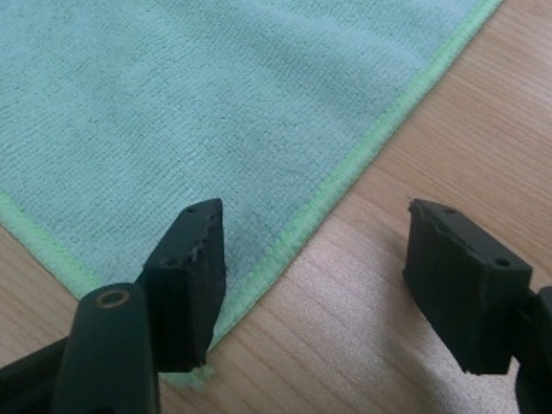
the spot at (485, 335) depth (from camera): 7 cm
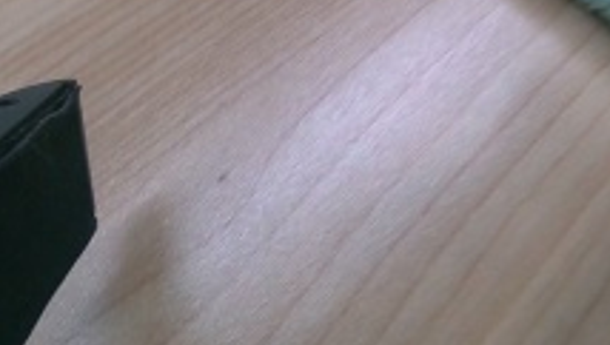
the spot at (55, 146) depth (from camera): 9 cm
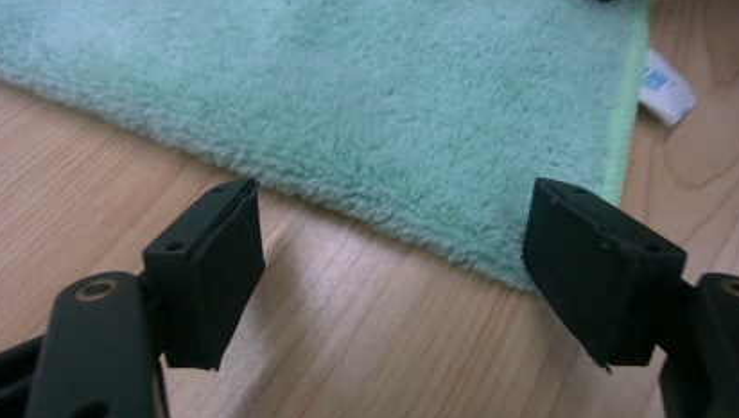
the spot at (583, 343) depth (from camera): 7 cm
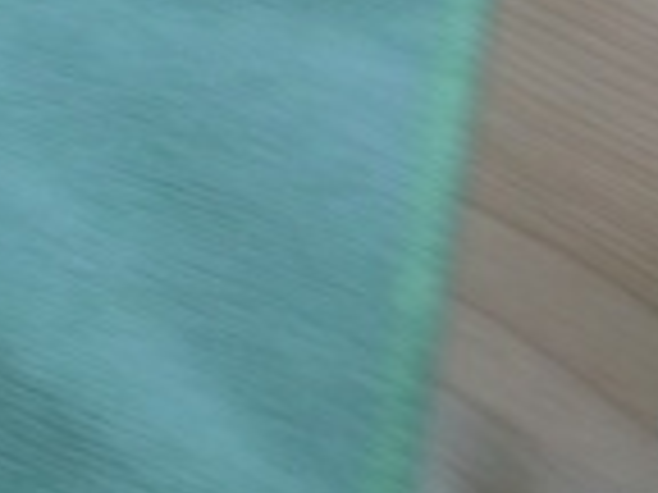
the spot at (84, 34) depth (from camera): 14 cm
